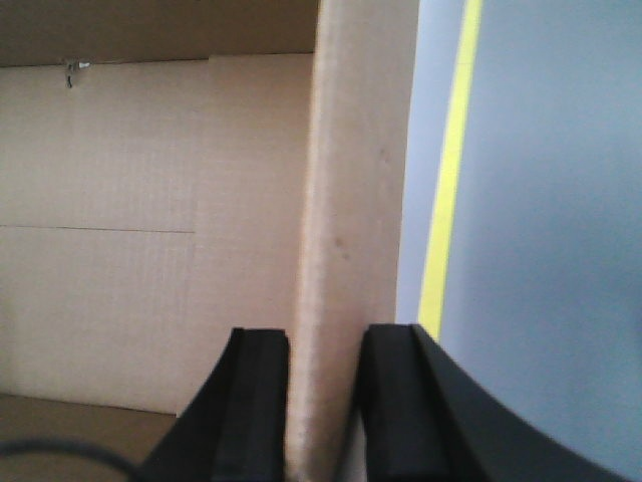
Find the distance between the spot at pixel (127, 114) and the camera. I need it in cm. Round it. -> 37 centimeters
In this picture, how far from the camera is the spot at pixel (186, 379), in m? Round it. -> 0.34 meters
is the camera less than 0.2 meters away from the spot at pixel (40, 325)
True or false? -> false
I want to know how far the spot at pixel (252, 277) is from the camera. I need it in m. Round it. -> 0.33 meters
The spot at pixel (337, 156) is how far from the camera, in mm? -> 98 millimeters
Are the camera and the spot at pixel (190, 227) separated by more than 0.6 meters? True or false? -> false
